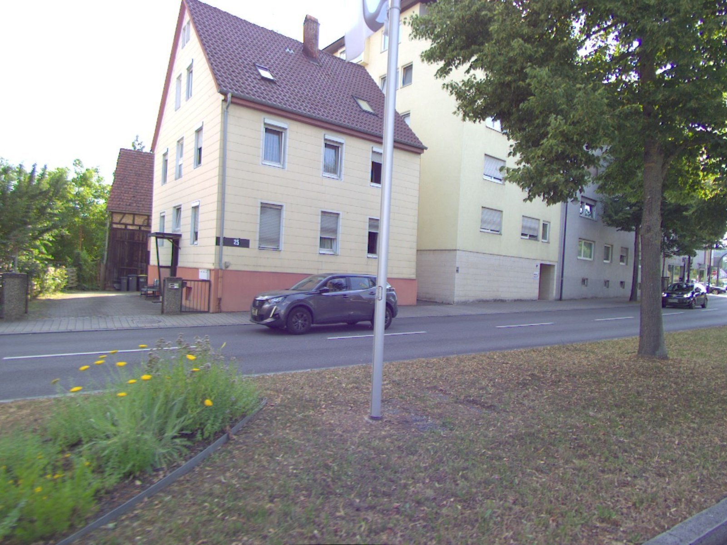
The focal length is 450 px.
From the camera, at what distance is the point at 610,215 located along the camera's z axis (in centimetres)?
2935

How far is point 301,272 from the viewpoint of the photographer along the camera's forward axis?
661 inches

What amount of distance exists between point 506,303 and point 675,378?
16.8 metres

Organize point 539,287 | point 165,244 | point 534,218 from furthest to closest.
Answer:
point 539,287 → point 534,218 → point 165,244

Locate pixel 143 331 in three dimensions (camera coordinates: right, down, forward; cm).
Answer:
(-517, 133, 1031)

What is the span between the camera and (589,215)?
106ft

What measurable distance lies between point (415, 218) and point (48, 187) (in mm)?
14783

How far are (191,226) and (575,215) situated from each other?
24870 mm

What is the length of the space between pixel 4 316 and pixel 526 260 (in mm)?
24595

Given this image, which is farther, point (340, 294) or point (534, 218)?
point (534, 218)

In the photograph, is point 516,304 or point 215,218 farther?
point 516,304

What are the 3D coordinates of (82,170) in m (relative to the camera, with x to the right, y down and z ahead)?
(-21.66, -7.58, 33.65)

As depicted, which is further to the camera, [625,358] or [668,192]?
[668,192]

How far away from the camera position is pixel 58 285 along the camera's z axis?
21.9m

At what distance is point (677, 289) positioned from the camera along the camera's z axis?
89.0 feet

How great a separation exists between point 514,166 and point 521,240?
2170cm

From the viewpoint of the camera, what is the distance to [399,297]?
43.1 feet

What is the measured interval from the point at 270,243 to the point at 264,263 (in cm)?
76

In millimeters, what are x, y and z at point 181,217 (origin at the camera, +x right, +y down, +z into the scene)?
(-7254, -2116, 17540)

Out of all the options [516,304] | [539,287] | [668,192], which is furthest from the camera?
[539,287]

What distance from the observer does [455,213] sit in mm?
22456

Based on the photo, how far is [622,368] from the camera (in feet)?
21.6

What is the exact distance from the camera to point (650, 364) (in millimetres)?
6724
